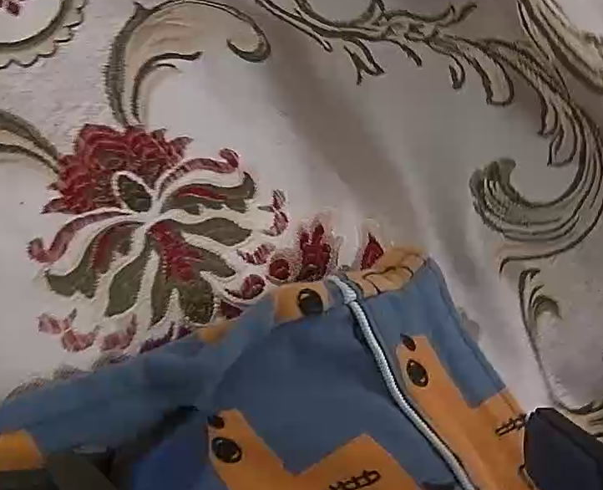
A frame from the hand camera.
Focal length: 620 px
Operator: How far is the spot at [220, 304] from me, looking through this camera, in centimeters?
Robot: 16.9 centimeters
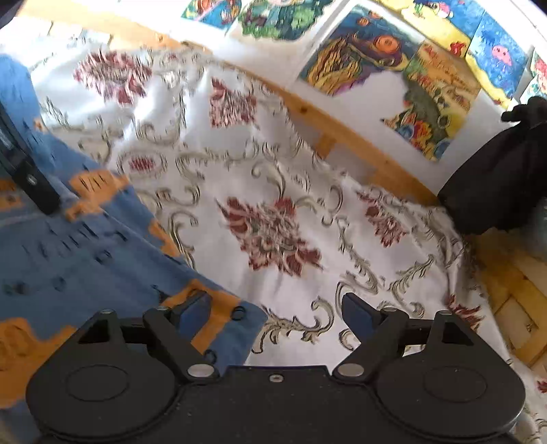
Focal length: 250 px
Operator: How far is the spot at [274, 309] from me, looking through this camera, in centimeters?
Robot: 22.1 centimeters
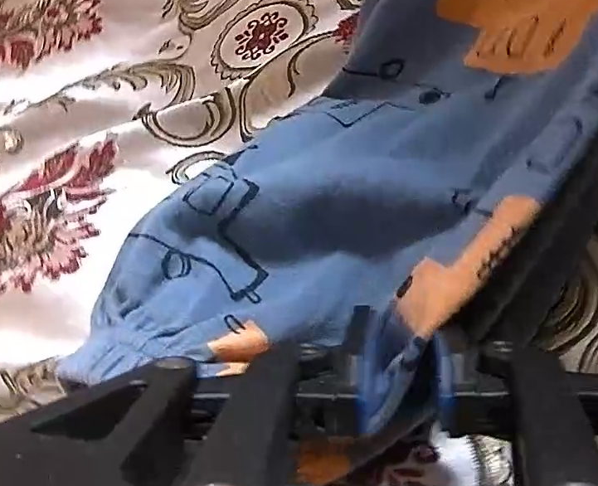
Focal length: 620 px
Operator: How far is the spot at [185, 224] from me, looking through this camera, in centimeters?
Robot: 19.0 centimeters
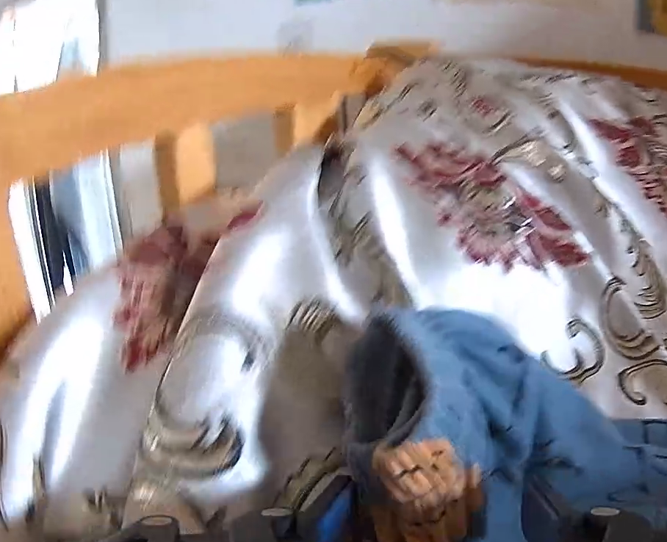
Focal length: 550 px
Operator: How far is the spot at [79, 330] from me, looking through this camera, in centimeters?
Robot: 20.3 centimeters
